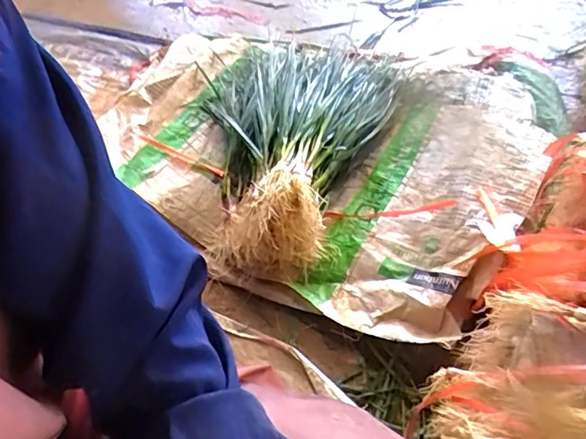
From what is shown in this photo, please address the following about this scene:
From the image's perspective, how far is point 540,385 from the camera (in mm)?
589

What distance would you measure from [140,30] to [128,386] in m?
1.34

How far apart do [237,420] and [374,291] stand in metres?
0.58

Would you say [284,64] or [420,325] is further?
[284,64]

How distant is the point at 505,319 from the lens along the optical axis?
679 mm

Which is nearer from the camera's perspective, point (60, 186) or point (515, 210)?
point (60, 186)

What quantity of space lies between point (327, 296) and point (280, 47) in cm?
60.6

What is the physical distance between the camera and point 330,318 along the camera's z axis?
0.85 m

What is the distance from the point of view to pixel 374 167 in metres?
1.01

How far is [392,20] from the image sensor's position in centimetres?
137.5

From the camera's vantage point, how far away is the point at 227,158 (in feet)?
3.33

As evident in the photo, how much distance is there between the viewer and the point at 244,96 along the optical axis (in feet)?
3.54

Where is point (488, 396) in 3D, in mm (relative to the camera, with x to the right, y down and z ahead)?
(241, 218, 629)

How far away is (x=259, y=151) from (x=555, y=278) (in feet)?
1.72

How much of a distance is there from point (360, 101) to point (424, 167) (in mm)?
200

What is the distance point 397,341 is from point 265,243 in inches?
10.55

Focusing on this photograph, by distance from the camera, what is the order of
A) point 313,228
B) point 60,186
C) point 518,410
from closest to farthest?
point 60,186 → point 518,410 → point 313,228

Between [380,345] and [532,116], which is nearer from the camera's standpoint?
[380,345]

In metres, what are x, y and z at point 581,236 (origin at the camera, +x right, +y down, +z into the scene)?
(0.372, 0.022, 0.663)

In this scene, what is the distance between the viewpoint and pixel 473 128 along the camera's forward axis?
947 millimetres

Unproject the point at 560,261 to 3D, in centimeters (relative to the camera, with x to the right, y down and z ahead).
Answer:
(34.2, 5.3, 65.5)

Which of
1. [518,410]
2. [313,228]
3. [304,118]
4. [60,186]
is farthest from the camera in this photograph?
[304,118]

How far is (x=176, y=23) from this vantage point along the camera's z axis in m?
1.40
